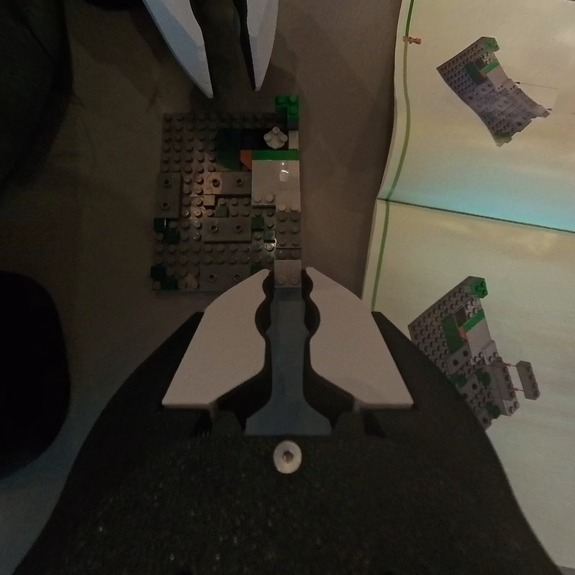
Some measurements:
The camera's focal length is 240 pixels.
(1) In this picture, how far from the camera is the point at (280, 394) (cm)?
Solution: about 15.0 centimeters
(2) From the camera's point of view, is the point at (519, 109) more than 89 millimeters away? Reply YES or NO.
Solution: YES
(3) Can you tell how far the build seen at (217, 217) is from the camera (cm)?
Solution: about 15.9 centimeters
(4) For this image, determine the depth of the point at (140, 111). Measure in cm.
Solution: about 17.7 centimeters
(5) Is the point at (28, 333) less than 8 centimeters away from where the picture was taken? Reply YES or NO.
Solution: NO
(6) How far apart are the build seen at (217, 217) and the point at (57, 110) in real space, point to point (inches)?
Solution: about 6.0 inches
